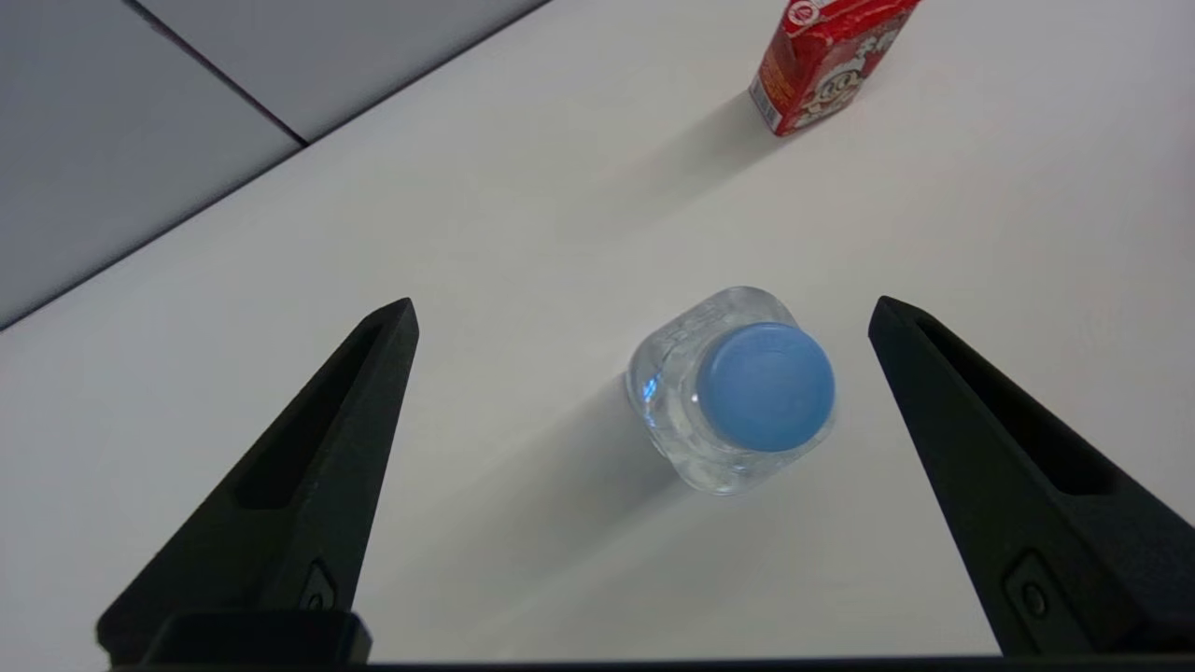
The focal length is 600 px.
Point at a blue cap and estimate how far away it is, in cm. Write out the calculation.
Position in the image: (766, 376)
Opposite edges: (696, 387), (834, 387)
Span in the image = 834 - 696 = 138 px
Real span ~ 3.3 cm
Depth = focal length * real span / span in the image = 600 * 3.3 / 138 = 14.3 cm
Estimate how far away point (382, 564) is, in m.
0.31
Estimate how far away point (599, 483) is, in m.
0.32
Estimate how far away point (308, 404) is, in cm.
8.9
